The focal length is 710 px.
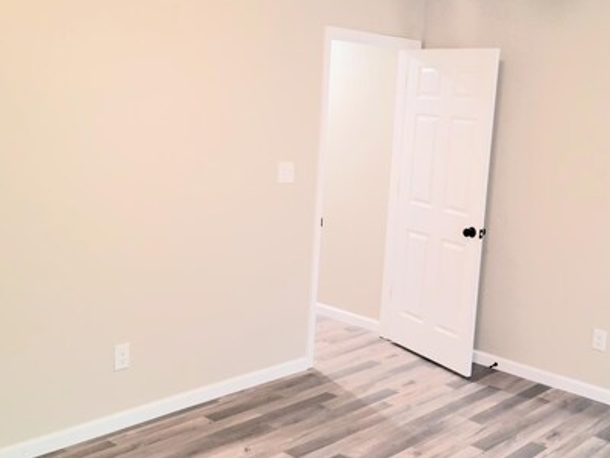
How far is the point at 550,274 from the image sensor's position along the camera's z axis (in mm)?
4244

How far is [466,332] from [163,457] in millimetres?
1985

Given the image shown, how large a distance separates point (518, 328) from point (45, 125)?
2986 millimetres

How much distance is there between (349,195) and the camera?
17.3 ft

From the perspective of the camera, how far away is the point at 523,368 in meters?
4.44

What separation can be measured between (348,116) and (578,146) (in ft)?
5.87

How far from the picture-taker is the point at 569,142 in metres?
4.08

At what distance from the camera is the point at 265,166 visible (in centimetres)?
398

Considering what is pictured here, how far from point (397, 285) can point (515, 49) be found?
1749 mm

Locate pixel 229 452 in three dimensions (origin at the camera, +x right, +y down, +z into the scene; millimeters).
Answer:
(-343, 1039, 3387)

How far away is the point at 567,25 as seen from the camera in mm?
4020

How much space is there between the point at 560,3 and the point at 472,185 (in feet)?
3.90

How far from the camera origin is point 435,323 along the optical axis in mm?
4596

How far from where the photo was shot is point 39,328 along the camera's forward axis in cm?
322

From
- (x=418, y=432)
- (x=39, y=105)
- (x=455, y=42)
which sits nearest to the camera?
(x=39, y=105)

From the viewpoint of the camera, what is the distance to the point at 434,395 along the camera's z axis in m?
4.11

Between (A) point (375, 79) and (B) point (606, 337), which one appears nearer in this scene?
(B) point (606, 337)

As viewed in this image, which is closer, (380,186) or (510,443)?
(510,443)

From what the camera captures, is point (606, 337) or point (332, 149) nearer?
point (606, 337)

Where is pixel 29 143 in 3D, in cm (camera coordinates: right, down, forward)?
(-113, -35, 307)

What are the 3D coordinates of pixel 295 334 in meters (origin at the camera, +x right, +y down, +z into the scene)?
(-0.05, 0.63, 4.34)

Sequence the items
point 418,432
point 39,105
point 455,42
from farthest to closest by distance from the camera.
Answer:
point 455,42 → point 418,432 → point 39,105

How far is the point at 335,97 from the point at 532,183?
170cm
